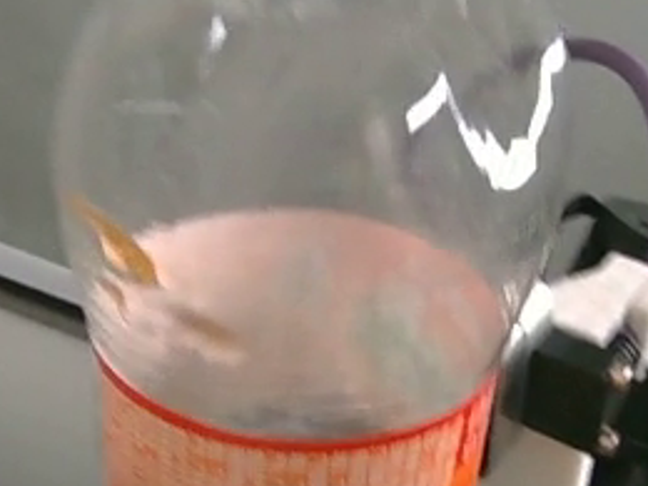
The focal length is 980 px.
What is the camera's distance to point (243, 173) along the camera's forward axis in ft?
0.361

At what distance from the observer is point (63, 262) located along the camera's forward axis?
0.856 m

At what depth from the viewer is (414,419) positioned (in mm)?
118

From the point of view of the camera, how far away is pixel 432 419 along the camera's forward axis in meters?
0.119

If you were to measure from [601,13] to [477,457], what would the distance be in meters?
0.694

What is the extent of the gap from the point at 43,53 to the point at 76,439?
36.4 centimetres

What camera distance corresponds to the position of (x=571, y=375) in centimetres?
19.1

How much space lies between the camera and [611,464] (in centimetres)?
27.2

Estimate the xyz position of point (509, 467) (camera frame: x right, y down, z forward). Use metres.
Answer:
(0.040, 0.048, 0.212)

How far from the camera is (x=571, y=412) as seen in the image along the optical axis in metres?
0.196

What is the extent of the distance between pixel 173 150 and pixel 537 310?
10.4cm

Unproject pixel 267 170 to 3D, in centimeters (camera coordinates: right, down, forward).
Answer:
(-0.6, -0.8, 11.0)

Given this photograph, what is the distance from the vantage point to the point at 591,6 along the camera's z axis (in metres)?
0.769

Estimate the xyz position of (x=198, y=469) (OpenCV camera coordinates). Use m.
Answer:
(-0.015, 0.027, 0.117)

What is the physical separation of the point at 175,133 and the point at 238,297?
2.0cm

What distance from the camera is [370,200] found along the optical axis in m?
0.112
